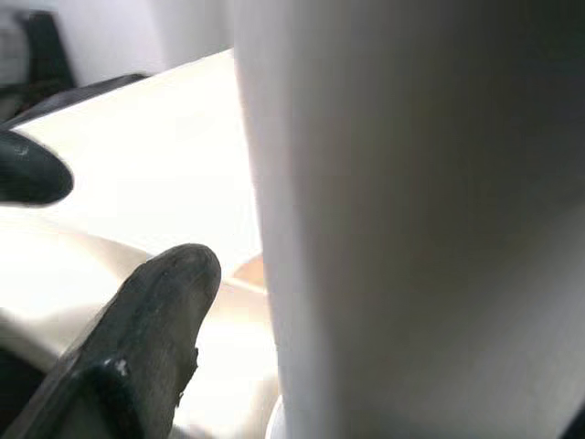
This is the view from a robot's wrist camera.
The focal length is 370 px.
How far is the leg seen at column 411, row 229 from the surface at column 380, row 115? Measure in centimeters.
I get 1.4cm.
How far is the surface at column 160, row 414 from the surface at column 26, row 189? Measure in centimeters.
I get 9.9cm.
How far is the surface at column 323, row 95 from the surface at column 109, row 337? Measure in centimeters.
I get 5.2cm.
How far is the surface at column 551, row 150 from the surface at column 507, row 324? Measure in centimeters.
I get 2.5cm.
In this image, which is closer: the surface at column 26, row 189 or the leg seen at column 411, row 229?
The closer one is the leg seen at column 411, row 229.
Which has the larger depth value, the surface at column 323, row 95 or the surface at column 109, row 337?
Looks like the surface at column 109, row 337.
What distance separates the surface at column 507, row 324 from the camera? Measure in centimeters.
The camera is 5.2cm from the surface at column 507, row 324.
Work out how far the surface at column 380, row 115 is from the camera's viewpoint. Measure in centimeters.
It's about 3.8cm away.
